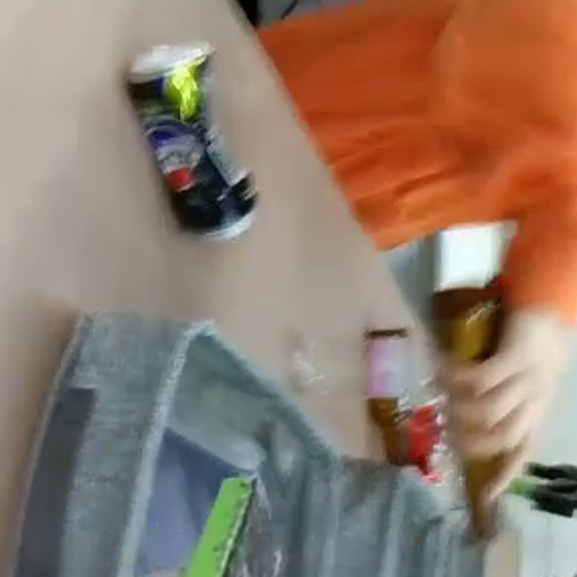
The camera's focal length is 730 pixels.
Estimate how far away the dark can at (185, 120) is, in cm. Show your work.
Physical size ≈ 13.7 cm
Endpoints: (163, 47), (221, 237)
Size in pixels = sqrt((221 - 163)^2 + (237 - 47)^2) = 199 px
Distance from the camera = focal length * physical size / size in pixels = 730 * 13.7 / 199 = 50.3 cm
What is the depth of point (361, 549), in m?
0.619
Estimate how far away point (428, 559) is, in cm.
86.8
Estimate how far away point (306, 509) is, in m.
0.595
